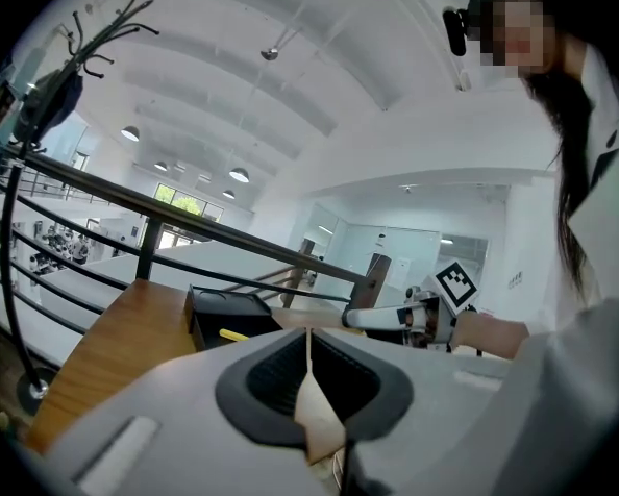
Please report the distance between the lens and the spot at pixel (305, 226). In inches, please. It's roughly 135 inches from the lens.
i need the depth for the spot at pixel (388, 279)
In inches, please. Roughly 116 inches from the viewpoint.
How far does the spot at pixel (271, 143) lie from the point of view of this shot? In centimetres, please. 334 centimetres.
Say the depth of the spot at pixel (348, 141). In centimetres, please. Approximately 218 centimetres.
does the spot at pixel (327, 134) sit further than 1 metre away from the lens Yes.
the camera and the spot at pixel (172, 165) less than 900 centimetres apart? Yes.
